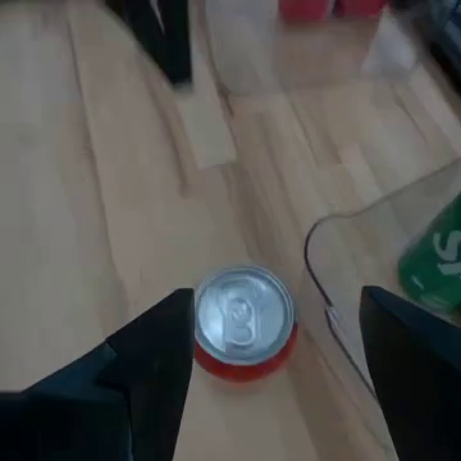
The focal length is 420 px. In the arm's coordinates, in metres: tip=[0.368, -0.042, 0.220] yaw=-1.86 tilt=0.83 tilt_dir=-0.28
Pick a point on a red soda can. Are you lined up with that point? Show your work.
Red soda can: pixel (245, 322)
Going straight down, the gripper lands at: (254, 374)
Error right in the image ≈ -0.004 m
Error up in the image ≈ 0.025 m
Image right, in the arm's axes = (cos(yaw), sin(yaw)) = (cos(-1.86), sin(-1.86)) = (-0.285, -0.958)
Image up, in the arm's axes = (-sin(yaw), cos(yaw)) = (0.958, -0.285)
Move = error right × image right + error up × image up = -0.004 × (-0.285, -0.958) + 0.025 × (0.958, -0.285) = (0.025, -0.003) m
Target = tip + move = (0.368, -0.042) + (0.025, -0.003) = (0.393, -0.045) m
Distance to move = √(0.025² + (-0.003)²) = 0.025 m
Lined up (within 0.02 m)? 0.025 ≥ 0.02, so no
